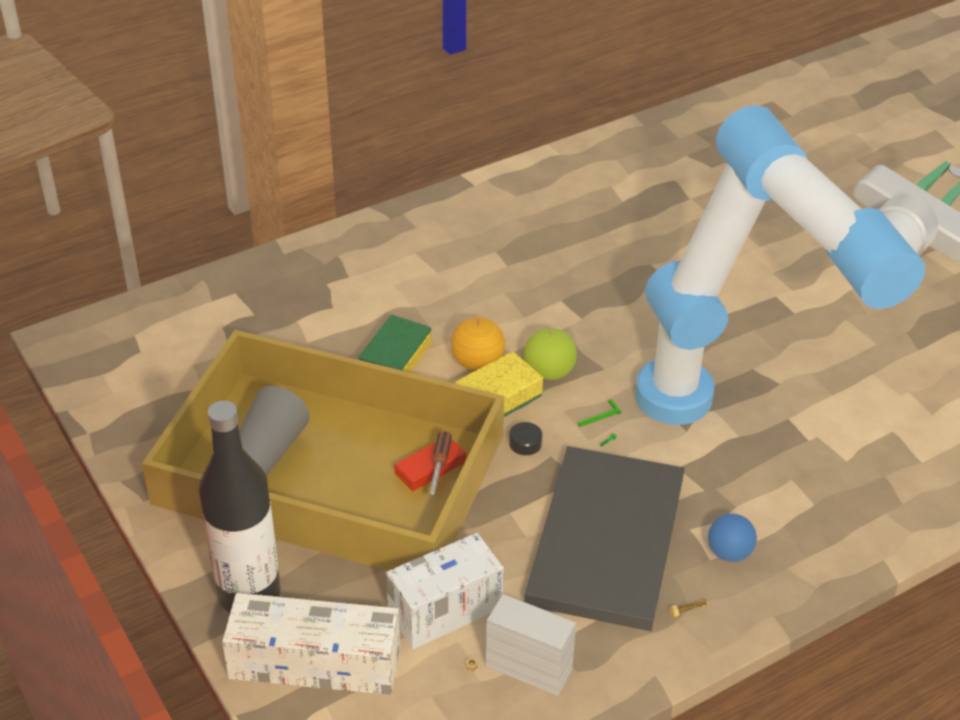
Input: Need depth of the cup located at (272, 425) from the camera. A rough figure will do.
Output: 1.9 m
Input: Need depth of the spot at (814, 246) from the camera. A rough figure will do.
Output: 2.3 m
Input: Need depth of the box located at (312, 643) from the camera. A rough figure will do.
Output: 1.7 m
